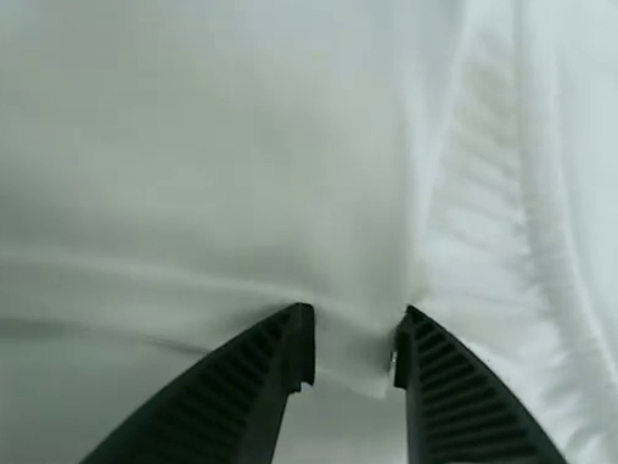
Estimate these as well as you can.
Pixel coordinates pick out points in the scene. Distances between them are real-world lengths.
- The spot at pixel <577, 71> and the spot at pixel <26, 440>: distance?
- roughly 15.8 centimetres
- Along the viewing direction, how far away is the spot at pixel <116, 268>?
- roughly 12.8 centimetres
- how about the spot at pixel <236, 60>, is it farther than 20 centimetres from the camera
- no
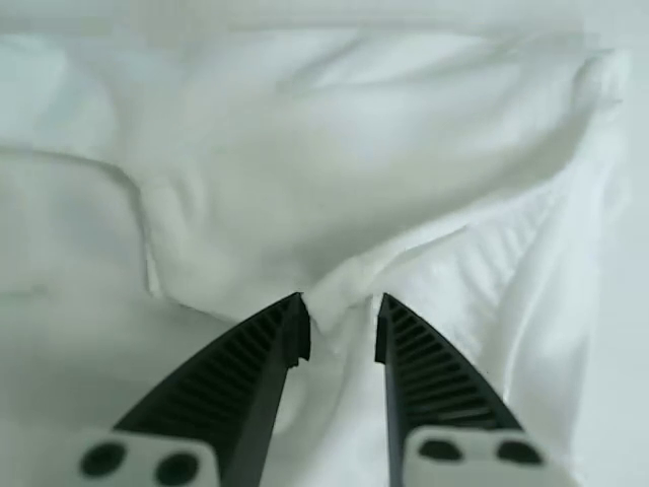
- The spot at pixel <227, 309> and the spot at pixel <611, 141>: distance?
- roughly 13.7 centimetres
- Along the viewing direction, how far away is the spot at pixel <213, 264>?
- roughly 14.7 centimetres
- how about the spot at pixel <214, 136>, is it farther than 20 centimetres from the camera
- no
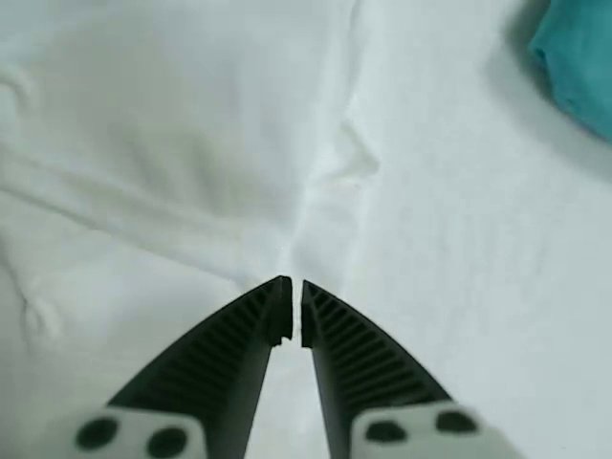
- The spot at pixel <72, 209> and the spot at pixel <364, 181>: distance?
- roughly 11.2 centimetres
- Along the viewing direction, how far away is the spot at pixel <77, 372>?
- roughly 17.3 centimetres
- how about the spot at pixel <364, 181>, is it farther than 25 centimetres from the camera
- no
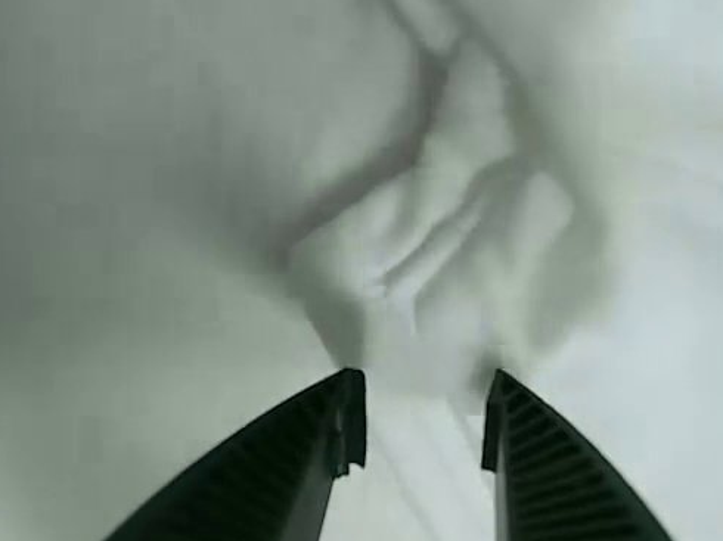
- The spot at pixel <120, 213> and the spot at pixel <691, 335>: distance?
- roughly 11.1 centimetres
- Along the viewing direction, how far away is the spot at pixel <120, 213>?
- roughly 12.7 centimetres
- how about the spot at pixel <177, 375>, is it farther than 20 centimetres from the camera
- no
